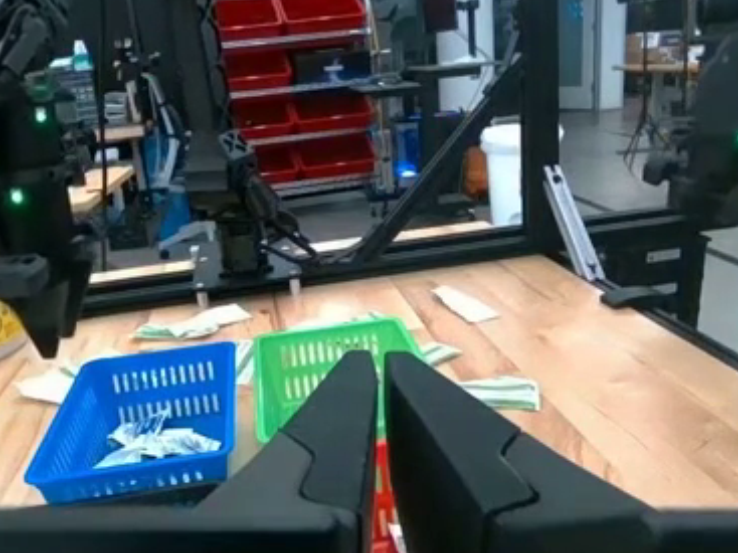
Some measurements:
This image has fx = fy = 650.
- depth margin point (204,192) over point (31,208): 21.0 cm
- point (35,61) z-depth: 45.6 cm
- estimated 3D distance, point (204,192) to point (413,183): 26.2 cm
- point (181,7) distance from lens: 62.5 cm
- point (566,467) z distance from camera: 6.8 cm
